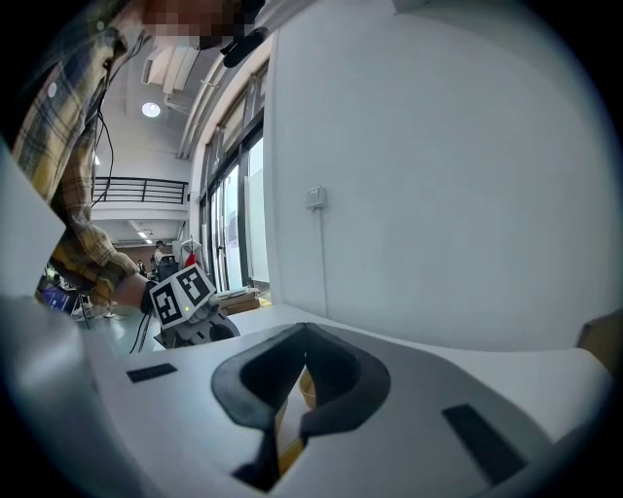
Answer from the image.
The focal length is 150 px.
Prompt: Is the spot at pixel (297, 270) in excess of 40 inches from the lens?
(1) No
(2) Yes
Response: 1

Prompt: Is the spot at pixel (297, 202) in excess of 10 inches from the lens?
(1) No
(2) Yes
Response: 2

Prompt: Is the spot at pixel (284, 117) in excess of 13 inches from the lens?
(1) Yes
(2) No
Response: 1

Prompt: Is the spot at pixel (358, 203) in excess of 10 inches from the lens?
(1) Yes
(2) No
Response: 1

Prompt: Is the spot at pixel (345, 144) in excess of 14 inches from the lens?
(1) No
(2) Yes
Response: 2

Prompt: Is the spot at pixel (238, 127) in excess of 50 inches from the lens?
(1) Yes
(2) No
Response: 1

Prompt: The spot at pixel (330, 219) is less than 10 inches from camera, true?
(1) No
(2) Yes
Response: 1

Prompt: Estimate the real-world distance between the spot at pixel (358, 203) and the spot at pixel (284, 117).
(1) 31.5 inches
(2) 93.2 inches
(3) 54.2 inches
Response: 1

